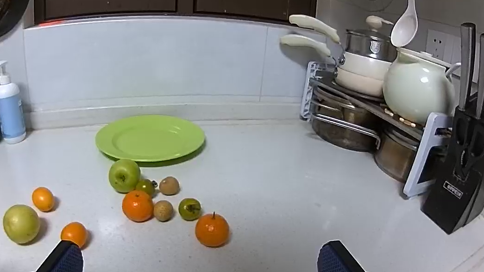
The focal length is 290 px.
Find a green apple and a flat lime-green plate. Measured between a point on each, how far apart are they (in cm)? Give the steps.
Green apple: at (125, 176), depth ≈ 40.7 cm
Flat lime-green plate: at (150, 141), depth ≈ 58.3 cm
Gap in the image plane ≈ 6.1 cm
Depth gap = 58.3 - 40.7 = 17.6 cm
Straight-line distance = sqrt(gap in the image plane^2 + depth gap^2) = sqrt(6.1^2 + 17.6^2) = 18.6 cm
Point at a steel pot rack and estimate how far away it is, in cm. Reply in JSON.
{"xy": [389, 114], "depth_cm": 46.2}
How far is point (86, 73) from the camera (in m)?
0.613
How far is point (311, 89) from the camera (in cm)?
71.1
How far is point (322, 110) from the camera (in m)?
0.629
